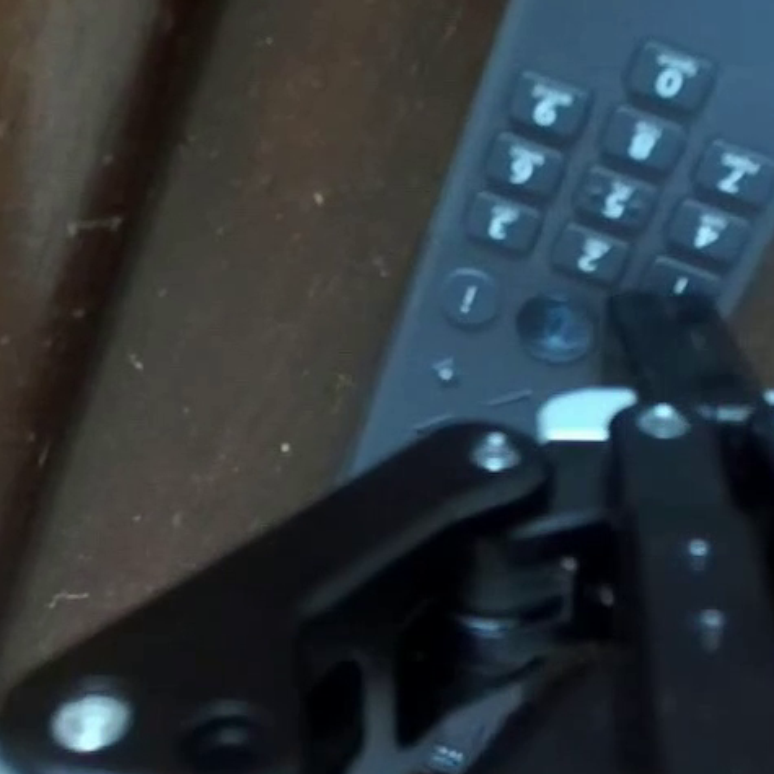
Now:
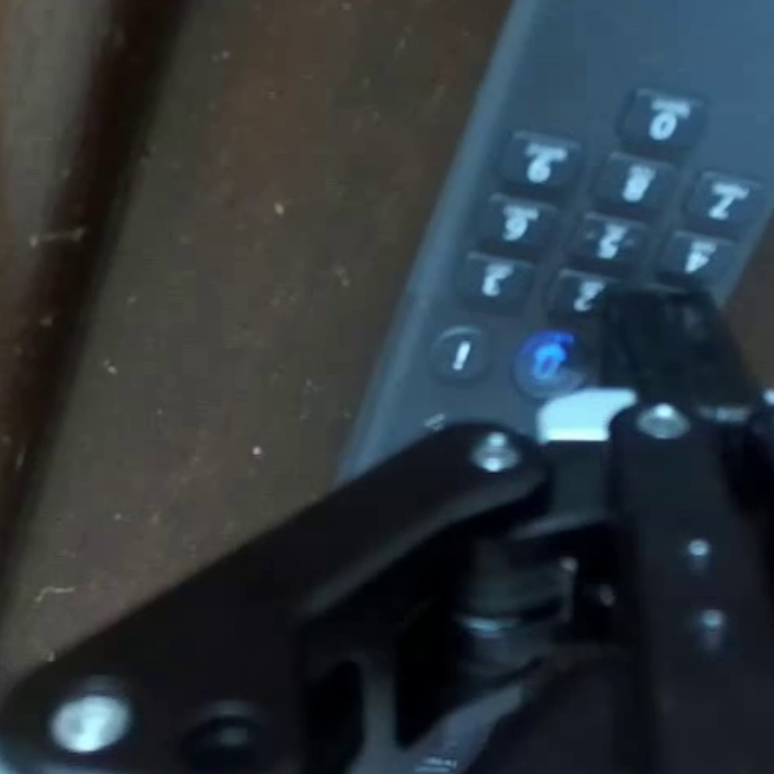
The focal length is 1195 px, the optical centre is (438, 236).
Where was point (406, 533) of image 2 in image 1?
on the gripper
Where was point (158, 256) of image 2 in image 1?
[191, 247]
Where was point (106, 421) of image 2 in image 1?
[129, 418]
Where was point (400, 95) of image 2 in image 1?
[446, 82]
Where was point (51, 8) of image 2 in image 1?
out of view
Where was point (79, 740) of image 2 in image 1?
on the gripper
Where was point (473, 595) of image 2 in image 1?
on the gripper
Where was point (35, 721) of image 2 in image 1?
on the gripper
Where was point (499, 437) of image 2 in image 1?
on the gripper
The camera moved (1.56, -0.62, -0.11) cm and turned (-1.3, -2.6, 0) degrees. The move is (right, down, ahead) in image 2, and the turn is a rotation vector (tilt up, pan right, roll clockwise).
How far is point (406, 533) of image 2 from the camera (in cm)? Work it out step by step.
Match in image 1: it moves with the camera, so can't triangulate
Depth ≈ 10.7 cm
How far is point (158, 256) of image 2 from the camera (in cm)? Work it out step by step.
Match in image 1: (191, 247)
Lens distortion: small
Corrected for the turn = (191, 247) rotated by (1.3, 2.6, 0) degrees = (247, 220)
Shift in x = 247 − 158 = 89 px
Pixels from centre = 247 − 438 = -191 px
Depth = (focal length × move right − pixels from centre × move ahead) ÷ shift = (1195 × 1.56 − (-191) × (-0.11)) ÷ 89 = (1864.2 − 21.01) ÷ 89 = 1843.19 ÷ 89 = 20.7 cm
